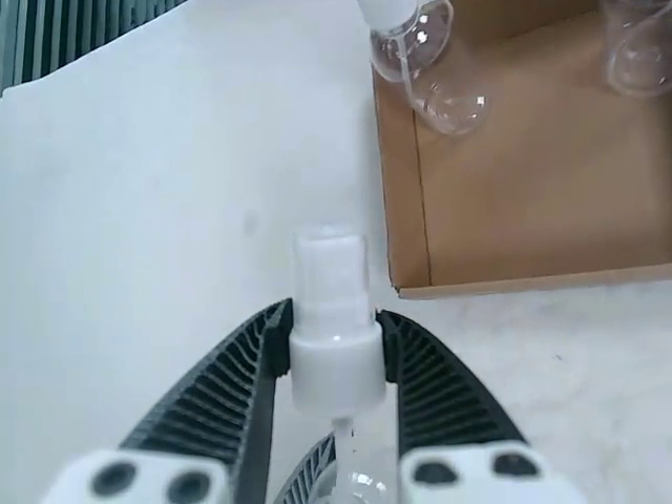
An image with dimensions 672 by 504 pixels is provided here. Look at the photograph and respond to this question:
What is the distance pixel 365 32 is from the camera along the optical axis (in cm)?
33.6

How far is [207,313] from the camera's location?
0.38 m

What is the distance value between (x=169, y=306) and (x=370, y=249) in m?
0.19

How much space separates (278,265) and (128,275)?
0.16m

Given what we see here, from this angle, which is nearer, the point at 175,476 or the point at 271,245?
the point at 175,476

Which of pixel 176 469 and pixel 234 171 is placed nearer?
pixel 176 469

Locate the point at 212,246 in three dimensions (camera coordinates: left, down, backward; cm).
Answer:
(10.6, -0.5, -38.4)

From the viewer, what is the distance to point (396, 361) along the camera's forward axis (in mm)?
123

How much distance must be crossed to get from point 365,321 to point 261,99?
29.5 cm

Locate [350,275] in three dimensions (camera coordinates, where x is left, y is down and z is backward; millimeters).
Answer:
(-2, 6, -123)

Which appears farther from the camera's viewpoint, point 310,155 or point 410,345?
point 310,155

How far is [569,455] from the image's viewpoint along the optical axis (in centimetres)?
24.0

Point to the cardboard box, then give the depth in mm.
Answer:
[526, 179], 263 mm

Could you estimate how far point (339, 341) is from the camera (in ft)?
0.39

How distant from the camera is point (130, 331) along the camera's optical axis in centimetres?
41.6

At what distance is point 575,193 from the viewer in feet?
0.81

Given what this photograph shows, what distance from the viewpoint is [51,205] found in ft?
1.61

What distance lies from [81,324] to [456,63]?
1.303ft
